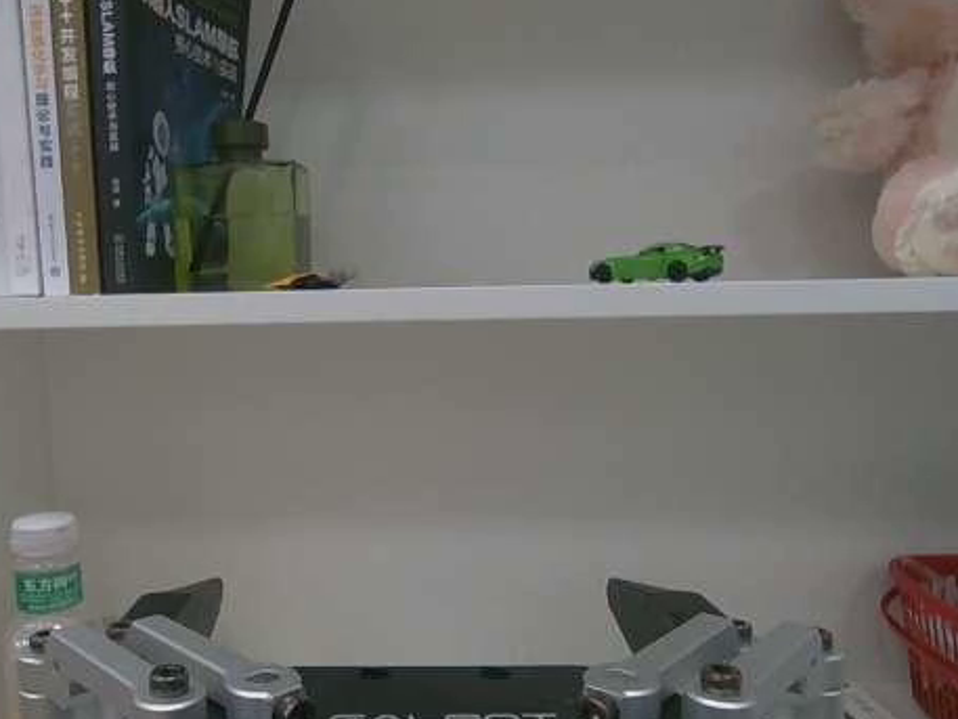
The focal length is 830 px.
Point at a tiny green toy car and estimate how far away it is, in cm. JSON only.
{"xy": [659, 267], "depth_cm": 49.9}
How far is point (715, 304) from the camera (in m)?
0.44
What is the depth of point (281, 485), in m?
0.72
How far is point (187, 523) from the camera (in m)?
0.73
